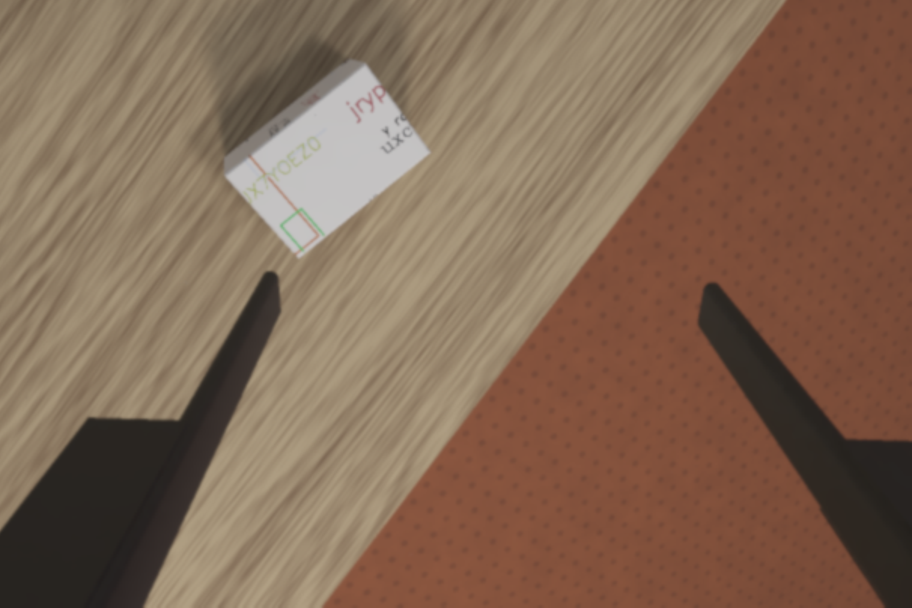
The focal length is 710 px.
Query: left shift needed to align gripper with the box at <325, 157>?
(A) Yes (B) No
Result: A
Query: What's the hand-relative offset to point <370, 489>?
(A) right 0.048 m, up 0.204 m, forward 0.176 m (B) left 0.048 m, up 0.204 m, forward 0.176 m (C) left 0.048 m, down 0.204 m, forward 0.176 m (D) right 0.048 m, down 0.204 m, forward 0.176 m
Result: C
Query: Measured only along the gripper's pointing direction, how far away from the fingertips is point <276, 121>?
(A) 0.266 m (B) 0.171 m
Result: B
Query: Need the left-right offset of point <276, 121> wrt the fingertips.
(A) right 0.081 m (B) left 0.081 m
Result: B
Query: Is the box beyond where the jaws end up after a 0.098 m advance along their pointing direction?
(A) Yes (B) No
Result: A
